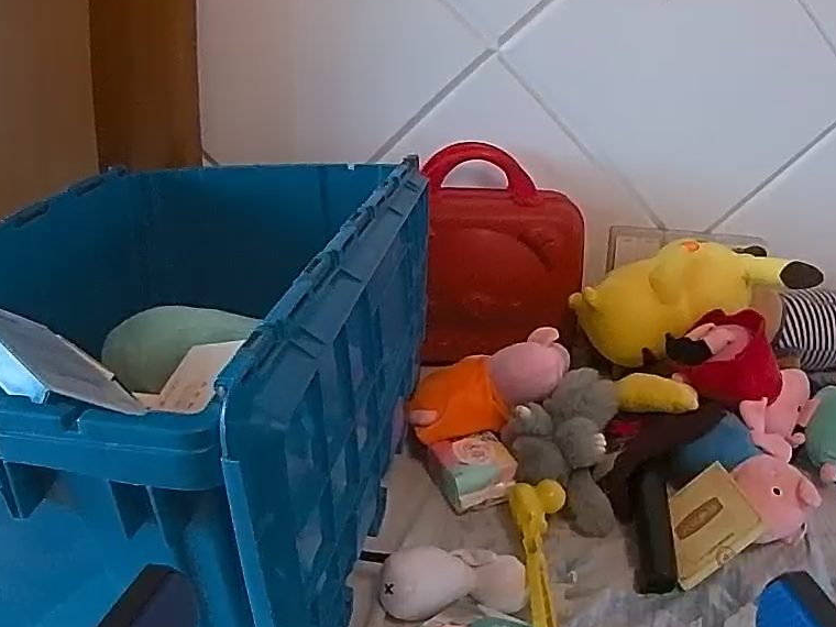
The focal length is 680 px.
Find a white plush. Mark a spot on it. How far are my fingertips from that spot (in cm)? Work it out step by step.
Where the fingertips would meet: at (468, 551), depth ≈ 13.1 cm
White plush: at (420, 579), depth ≈ 53.0 cm
Forward = object depth − fingertip depth = 53.0 − 13.1 = 39.9 cm
Right of the fingertips ≈ -3.9 cm
Down from the fingertips ≈ 13.0 cm
Distance = √(forward² + right² + down²) = √(39.9² + (-3.9)² + 13.0²) = 42.1 cm
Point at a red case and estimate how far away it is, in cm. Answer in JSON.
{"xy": [506, 251], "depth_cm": 85.2}
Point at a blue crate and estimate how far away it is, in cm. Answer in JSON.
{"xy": [23, 515], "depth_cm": 30.2}
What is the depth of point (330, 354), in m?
0.37
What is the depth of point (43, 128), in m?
0.77
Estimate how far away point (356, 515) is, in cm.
44.4
